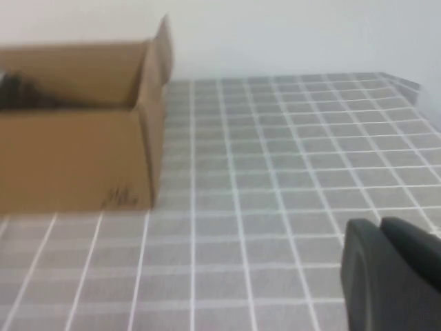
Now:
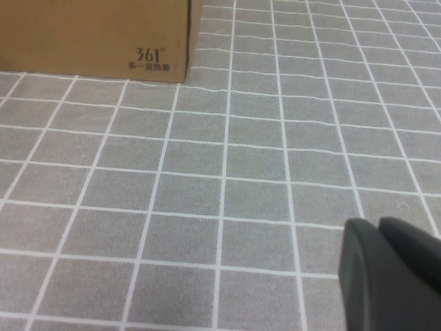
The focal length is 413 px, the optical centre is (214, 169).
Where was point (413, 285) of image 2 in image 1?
on the gripper
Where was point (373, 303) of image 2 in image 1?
on the gripper
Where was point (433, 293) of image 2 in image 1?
on the gripper
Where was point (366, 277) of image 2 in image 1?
on the gripper
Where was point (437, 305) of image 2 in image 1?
on the gripper
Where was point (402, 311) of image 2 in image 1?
on the gripper
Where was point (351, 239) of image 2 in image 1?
on the gripper
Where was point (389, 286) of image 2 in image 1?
on the gripper
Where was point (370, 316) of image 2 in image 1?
on the gripper
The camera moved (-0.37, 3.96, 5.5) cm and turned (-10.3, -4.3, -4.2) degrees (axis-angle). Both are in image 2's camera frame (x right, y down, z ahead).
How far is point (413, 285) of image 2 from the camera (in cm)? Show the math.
Same point in image 1: it moves with the camera, so can't triangulate
Depth ≈ 8.3 cm
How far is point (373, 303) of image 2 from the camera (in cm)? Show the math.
Same point in image 1: it moves with the camera, so can't triangulate
Depth ≈ 7.6 cm
